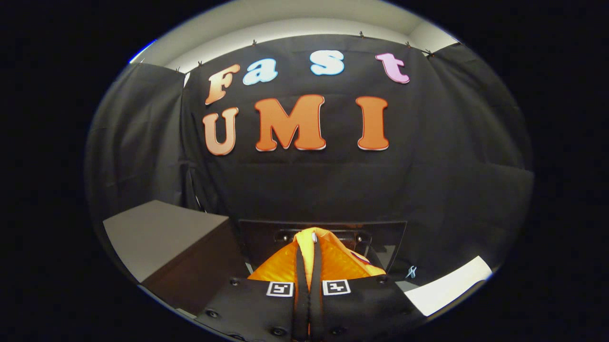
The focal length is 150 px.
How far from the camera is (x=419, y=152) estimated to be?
0.695m

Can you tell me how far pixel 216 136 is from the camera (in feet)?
2.736

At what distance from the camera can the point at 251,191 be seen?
870mm

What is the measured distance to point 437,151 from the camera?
66.9cm

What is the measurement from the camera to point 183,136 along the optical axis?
2.715ft

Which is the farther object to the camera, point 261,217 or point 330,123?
point 261,217

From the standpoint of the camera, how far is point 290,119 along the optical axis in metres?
0.758

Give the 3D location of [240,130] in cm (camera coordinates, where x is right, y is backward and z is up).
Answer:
(-40.4, -80.4, 28.7)

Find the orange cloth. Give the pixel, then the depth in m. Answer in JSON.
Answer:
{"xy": [333, 261], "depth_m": 0.098}

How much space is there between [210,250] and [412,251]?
3.913ft

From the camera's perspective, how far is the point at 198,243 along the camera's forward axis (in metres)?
0.214

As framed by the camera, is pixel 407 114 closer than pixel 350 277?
No

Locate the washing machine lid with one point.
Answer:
(390, 238)

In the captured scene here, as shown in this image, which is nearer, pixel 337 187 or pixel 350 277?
pixel 350 277

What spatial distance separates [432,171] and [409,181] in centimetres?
18.4

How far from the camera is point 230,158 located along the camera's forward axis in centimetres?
84.9

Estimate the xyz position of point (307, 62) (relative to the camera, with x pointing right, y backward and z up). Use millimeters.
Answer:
(-11, -685, 767)

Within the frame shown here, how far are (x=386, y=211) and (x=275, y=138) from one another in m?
0.772

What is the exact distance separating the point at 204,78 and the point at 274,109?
82.3 centimetres
